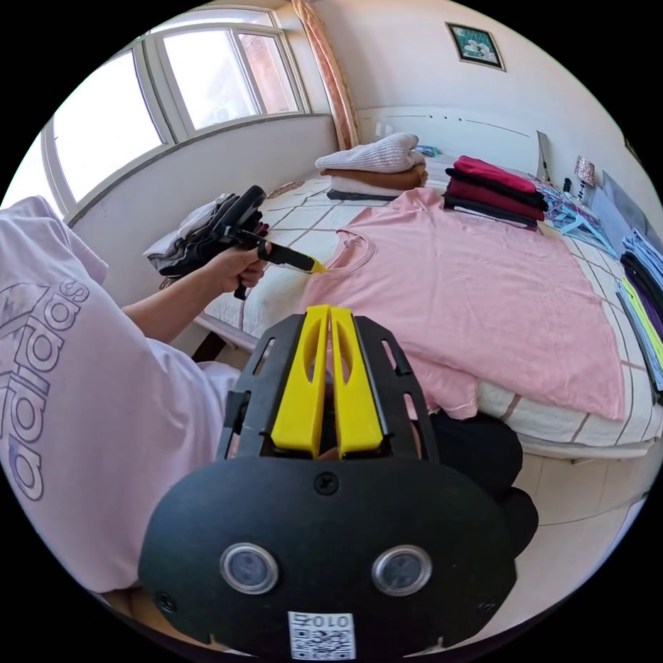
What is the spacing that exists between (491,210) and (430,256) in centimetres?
38.1

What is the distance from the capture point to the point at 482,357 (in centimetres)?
24.9

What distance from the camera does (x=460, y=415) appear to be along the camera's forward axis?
24.3cm

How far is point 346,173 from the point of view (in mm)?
622

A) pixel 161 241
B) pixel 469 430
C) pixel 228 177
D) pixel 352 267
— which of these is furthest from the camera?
pixel 228 177

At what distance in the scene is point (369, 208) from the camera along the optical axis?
573 mm

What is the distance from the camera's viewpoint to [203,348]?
3.903ft

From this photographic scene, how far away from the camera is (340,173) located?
24.84 inches

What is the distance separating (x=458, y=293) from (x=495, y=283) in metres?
0.100

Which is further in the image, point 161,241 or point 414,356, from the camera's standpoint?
point 161,241

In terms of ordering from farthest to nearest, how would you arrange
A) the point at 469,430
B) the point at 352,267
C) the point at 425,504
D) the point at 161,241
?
the point at 161,241, the point at 352,267, the point at 469,430, the point at 425,504

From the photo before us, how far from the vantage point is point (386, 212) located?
54.8cm

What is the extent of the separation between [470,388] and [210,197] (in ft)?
4.564

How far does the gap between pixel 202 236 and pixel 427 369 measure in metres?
0.669

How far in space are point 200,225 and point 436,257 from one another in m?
0.664

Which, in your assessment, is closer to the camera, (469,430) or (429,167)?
(469,430)

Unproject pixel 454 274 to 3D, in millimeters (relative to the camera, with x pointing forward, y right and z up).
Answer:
(350, 248, 116)

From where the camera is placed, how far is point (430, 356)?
271 millimetres

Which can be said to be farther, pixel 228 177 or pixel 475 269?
pixel 228 177

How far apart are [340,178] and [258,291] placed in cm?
57.7

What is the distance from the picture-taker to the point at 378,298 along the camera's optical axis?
35.9cm

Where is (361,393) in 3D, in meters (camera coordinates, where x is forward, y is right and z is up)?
(0.074, 0.012, -0.024)

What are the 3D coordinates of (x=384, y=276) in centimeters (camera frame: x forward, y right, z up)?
(38.7, 10.6, 11.1)
